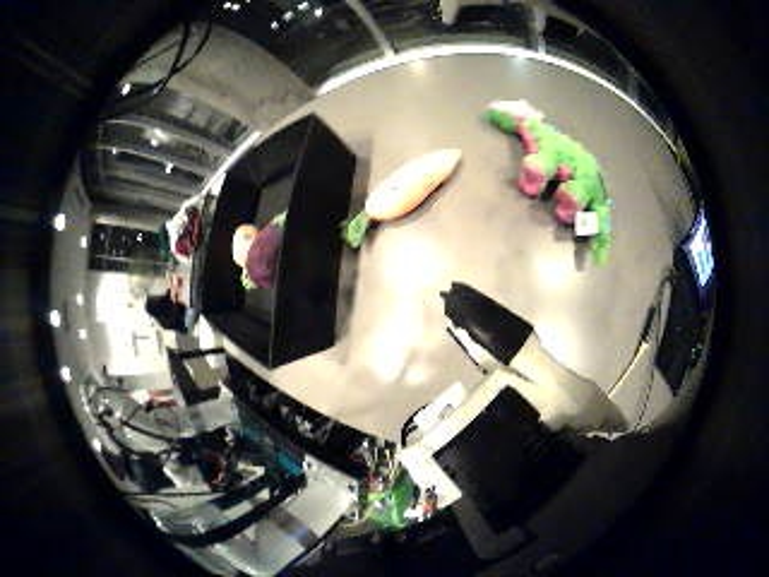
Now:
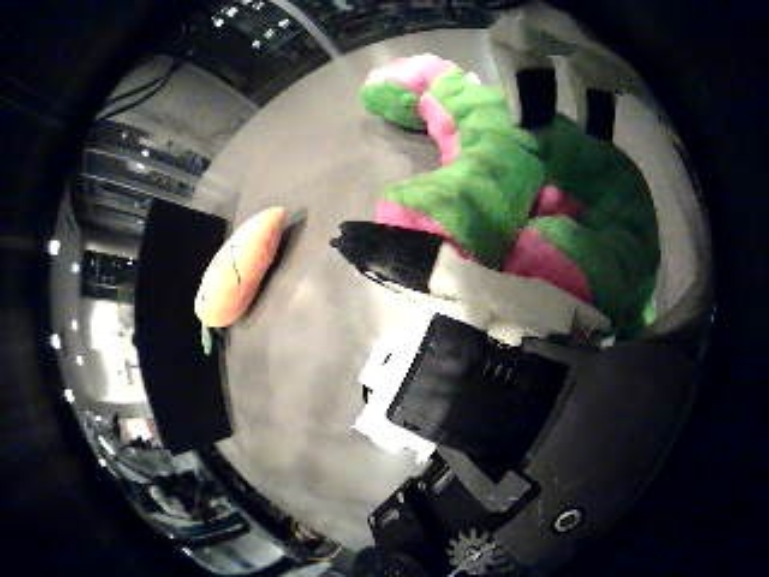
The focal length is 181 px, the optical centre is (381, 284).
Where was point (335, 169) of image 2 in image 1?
[475, 142]
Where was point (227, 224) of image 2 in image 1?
[358, 160]
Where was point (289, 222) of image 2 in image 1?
hidden
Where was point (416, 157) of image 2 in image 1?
[519, 149]
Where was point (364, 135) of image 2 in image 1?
[488, 129]
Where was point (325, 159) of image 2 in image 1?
[465, 135]
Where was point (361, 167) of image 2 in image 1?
[492, 146]
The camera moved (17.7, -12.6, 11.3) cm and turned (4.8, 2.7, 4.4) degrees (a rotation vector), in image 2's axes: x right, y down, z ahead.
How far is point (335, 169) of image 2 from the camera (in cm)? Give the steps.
Same point in image 1: (475, 142)
Lens distortion: too large to triangulate
Estimated depth ≈ 15.4 cm
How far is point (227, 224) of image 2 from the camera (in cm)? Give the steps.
Same point in image 1: (358, 160)
Lens distortion: too large to triangulate
Estimated depth ≈ 24.1 cm
